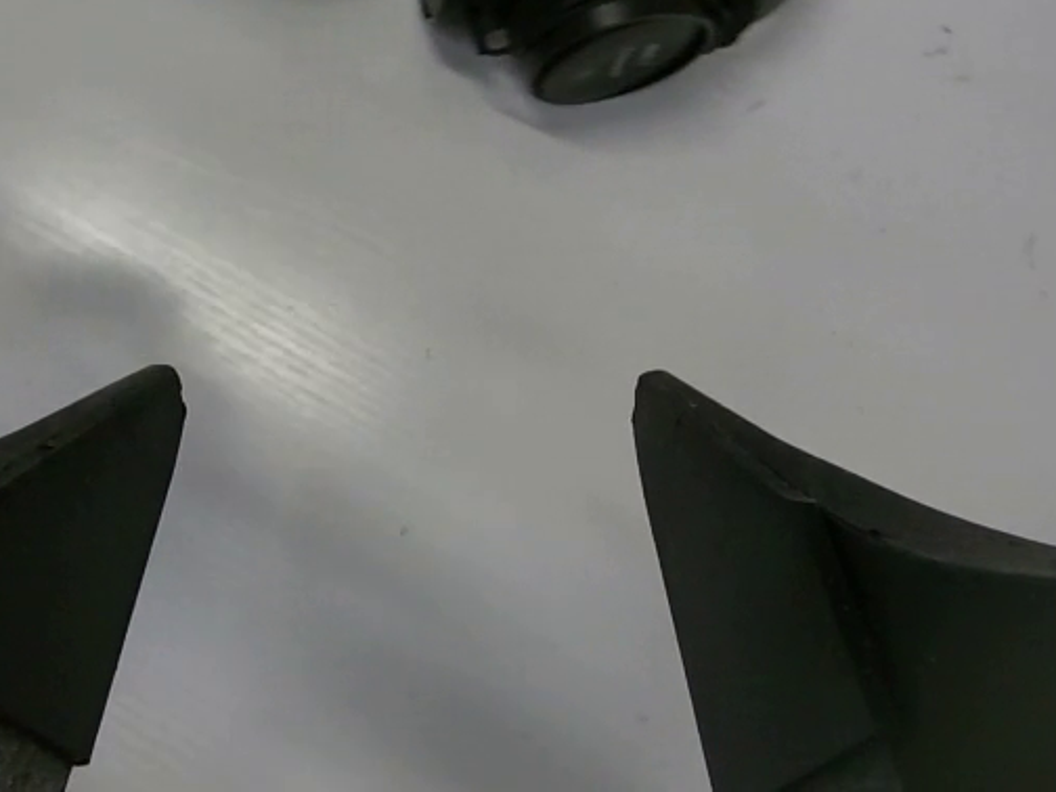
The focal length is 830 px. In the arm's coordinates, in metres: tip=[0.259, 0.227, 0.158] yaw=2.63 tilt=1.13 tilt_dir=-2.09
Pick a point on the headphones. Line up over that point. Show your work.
Headphones: pixel (596, 22)
Going straight down, the gripper lands at: (421, 442)
Error right in the picture ~ 0.056 m
Error up in the picture ~ 0.127 m
Picture right, in the arm's axes = (cos(yaw), sin(yaw)) = (cos(2.63), sin(2.63)) = (-0.872, 0.490)
Picture up, in the arm's axes = (-sin(yaw), cos(yaw)) = (-0.490, -0.872)
Move = error right * picture right + error up * picture up = 0.056 * (-0.872, 0.490) + 0.127 * (-0.490, -0.872) = (-0.111, -0.083) m
New position = tip + move = (0.259, 0.227) + (-0.111, -0.083) = (0.148, 0.144) m
Distance to move = sqrt((-0.111)**2 + (-0.083)**2) = 0.139 m
Lined up to begin with (within 0.02 m)? 0.139 >= 0.02, so no
